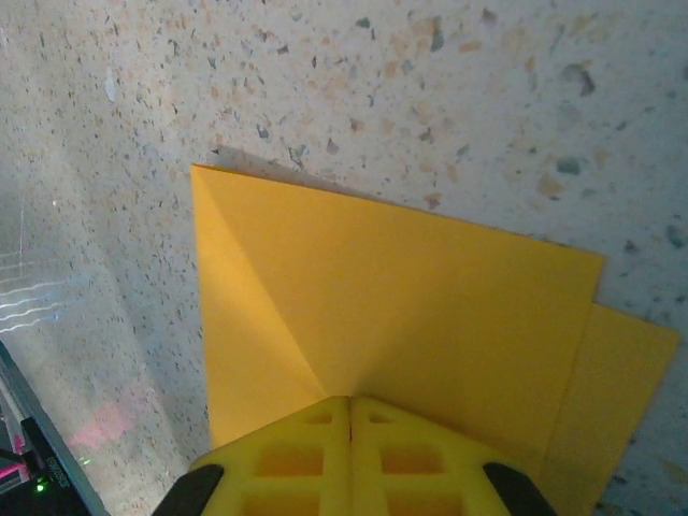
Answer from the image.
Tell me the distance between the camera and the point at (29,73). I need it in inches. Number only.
7.6

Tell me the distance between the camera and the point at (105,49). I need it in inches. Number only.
5.3

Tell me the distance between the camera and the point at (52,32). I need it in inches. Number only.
6.4

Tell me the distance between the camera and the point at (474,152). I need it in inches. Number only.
2.5

